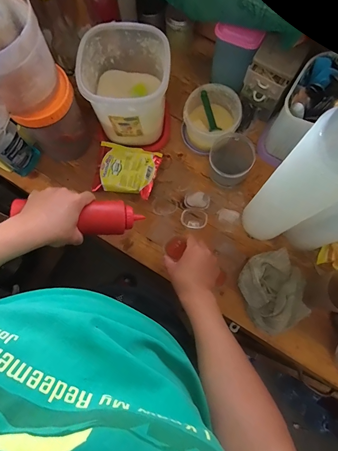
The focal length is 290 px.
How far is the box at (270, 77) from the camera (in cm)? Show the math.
Edges: (305, 43), (260, 120)
Actual size ≈ 19.3 cm
Size in pixels = sqrt((305 - 260)^2 + (120 - 43)^2) = 89 px
Distance from the camera = focal length * actual size / size in pixels = 290 * 19.3 / 89 = 62.9 cm
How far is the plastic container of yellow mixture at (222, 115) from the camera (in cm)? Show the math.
Edges: (208, 83), (207, 152)
Actual size ≈ 15.1 cm
Size in pixels = sqrt((208 - 207)^2 + (152 - 83)^2) = 69 px
Distance from the camera = focal length * actual size / size in pixels = 290 * 15.1 / 69 = 63.5 cm
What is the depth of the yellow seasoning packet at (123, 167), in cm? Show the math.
Edges: (98, 166), (155, 176)
Actual size ≈ 12.9 cm
Size in pixels = sqrt((155 - 98)^2 + (176 - 166)^2) = 58 px
Distance from the camera = focal length * actual size / size in pixels = 290 * 12.9 / 58 = 64.5 cm
